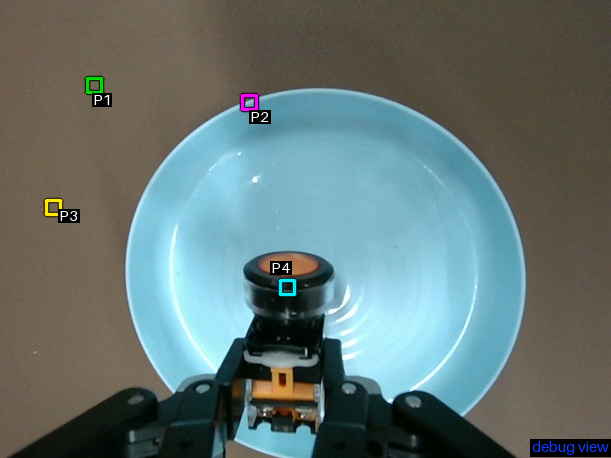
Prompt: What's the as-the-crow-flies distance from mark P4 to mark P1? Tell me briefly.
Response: The distance of mark P4 from mark P1 is about 0.144 m.

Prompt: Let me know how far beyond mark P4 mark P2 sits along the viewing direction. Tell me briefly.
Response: Relative to the camera, mark P2 is deeper than mark P4 by 0.033 m.

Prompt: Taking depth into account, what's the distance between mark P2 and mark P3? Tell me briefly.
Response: Mark P2 and mark P3 are 0.126 m apart.

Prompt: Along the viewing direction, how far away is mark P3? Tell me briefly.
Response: Mark P3 sits 0.197 m from the camera.

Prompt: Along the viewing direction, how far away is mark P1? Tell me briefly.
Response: Mark P1 has a depth from the camera of 0.179 m.

